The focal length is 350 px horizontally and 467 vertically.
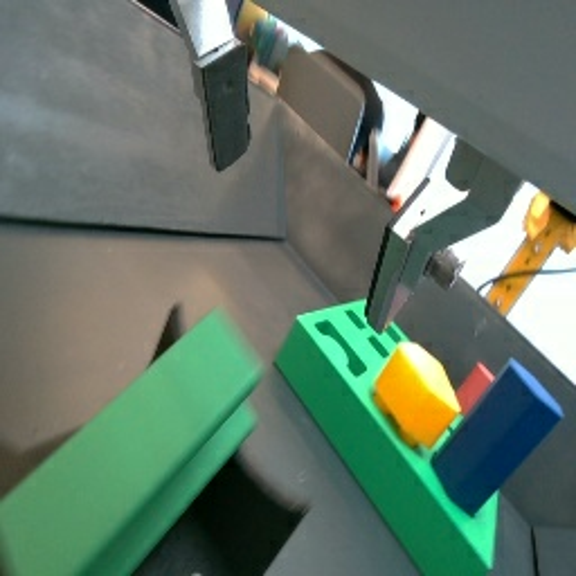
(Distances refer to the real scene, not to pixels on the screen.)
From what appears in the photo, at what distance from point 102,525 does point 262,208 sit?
504mm

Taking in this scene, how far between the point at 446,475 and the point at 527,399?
85mm

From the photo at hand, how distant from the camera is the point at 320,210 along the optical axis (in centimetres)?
63.7

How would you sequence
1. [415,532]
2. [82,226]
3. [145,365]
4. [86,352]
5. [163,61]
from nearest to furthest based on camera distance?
[86,352] < [145,365] < [415,532] < [82,226] < [163,61]

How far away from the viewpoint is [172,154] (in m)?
0.442

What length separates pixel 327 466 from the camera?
326mm

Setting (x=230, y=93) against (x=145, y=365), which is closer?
(x=230, y=93)

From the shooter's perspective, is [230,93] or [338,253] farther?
[338,253]

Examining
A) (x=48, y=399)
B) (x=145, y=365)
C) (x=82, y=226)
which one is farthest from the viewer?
(x=82, y=226)

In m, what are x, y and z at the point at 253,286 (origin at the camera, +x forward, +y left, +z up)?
(0.470, 0.038, 0.001)

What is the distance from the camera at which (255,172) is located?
59.1cm

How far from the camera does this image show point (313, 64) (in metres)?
0.995

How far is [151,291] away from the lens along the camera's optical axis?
0.345 m

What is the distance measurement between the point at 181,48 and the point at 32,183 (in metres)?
0.255

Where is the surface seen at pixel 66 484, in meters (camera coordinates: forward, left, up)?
(0.127, 0.079, -0.054)

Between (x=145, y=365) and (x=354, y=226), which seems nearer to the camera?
(x=145, y=365)

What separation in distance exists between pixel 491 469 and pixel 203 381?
0.265 m

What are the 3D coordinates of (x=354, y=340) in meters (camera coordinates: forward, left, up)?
(0.410, -0.085, -0.047)

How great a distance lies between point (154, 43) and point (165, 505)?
0.417m

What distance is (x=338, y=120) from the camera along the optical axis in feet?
3.082

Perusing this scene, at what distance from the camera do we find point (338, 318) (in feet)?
1.401

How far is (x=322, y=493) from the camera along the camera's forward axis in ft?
0.987

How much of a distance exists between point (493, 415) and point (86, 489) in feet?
0.977
